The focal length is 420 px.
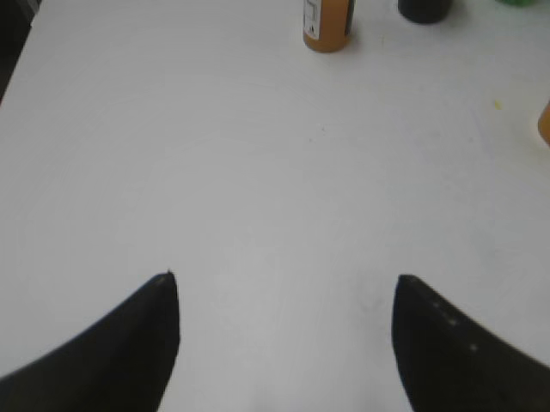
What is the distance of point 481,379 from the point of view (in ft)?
0.231

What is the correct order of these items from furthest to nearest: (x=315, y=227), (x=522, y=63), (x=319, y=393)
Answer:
(x=522, y=63) → (x=315, y=227) → (x=319, y=393)

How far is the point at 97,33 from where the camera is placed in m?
0.465

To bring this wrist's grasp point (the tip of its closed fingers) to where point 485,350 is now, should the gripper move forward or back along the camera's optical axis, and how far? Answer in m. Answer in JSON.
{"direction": "back", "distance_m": 0.041}

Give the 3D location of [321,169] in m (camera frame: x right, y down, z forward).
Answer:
(0.039, -0.021, 0.369)

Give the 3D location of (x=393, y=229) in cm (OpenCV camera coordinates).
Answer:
(9.2, 2.8, 33.7)

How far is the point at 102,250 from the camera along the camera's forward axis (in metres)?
0.336

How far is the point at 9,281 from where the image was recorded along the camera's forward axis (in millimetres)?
324

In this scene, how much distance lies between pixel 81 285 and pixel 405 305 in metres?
0.283

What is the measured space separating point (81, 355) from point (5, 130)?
400 mm

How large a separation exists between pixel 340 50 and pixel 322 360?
0.306 metres

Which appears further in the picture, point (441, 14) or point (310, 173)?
point (441, 14)

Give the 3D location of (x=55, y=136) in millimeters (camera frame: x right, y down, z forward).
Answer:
(-206, -53, 395)

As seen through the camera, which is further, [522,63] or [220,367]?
[522,63]

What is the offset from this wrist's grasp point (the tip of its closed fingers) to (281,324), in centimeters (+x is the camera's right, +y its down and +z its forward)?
(0.1, 6.1, 18.2)

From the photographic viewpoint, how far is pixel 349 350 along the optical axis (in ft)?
0.958

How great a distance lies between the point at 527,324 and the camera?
0.975ft

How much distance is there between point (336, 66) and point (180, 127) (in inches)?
6.63

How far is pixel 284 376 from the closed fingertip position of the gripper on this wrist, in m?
0.188

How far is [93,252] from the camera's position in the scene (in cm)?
33.5

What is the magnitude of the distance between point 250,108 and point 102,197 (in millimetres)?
156

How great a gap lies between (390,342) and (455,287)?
0.066 metres

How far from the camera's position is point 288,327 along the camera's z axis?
30.1 centimetres

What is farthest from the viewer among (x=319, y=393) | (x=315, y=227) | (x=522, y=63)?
(x=522, y=63)

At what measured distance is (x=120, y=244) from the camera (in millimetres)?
338

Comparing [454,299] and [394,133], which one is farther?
[394,133]

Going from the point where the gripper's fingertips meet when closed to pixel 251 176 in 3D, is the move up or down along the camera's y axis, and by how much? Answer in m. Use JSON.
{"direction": "up", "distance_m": 0.048}
